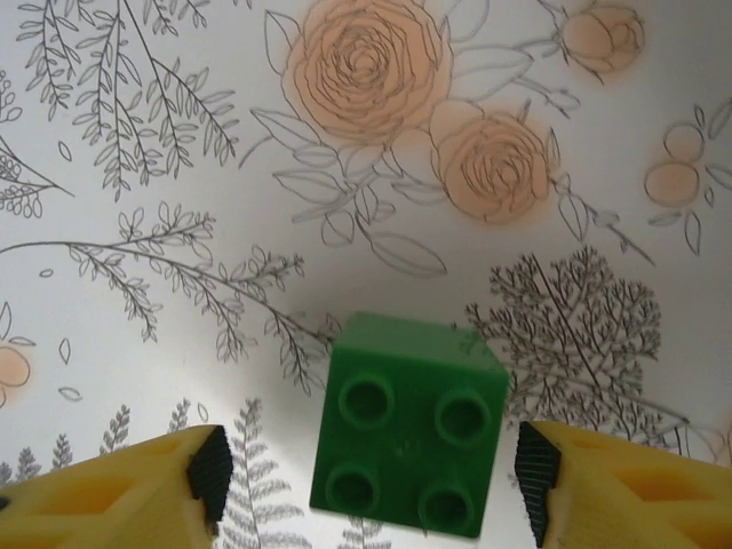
true distance the spot at (622, 41) to the spot at (15, 144) (inches): 6.3
the spot at (622, 41) camera distance (inches): 4.2
the spot at (307, 41)–the spot at (320, 308) distance (inches): 2.7
viewer distance to the spot at (307, 41) (inches): 4.4
